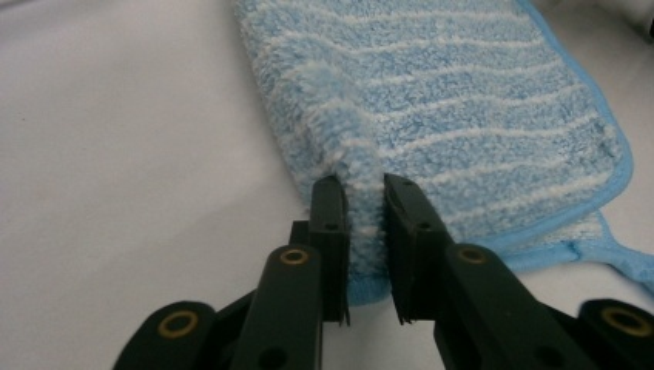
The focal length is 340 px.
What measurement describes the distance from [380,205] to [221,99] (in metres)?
0.074

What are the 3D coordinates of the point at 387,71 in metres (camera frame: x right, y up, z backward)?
(0.022, 0.042, -0.124)

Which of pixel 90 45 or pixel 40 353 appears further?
pixel 90 45

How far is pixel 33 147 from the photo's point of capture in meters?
0.103

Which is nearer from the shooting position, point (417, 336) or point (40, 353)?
point (40, 353)

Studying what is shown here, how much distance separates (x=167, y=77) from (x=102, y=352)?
91 millimetres

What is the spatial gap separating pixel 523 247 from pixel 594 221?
0.046 meters

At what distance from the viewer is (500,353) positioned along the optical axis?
0.153 feet

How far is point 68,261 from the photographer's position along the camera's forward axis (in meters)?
0.094

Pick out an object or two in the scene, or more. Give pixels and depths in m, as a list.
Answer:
- cloth [463, 116]: 0.134 m

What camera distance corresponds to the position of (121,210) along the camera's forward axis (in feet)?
0.335

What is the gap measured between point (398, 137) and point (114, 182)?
9.2 centimetres

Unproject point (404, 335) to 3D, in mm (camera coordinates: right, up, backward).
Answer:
(25, -48, -108)

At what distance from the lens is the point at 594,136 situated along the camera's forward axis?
0.150 metres

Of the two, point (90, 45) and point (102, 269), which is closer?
point (102, 269)

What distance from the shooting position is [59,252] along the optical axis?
94 mm

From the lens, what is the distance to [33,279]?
3.56 inches

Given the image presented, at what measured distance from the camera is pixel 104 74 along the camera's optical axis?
117 millimetres
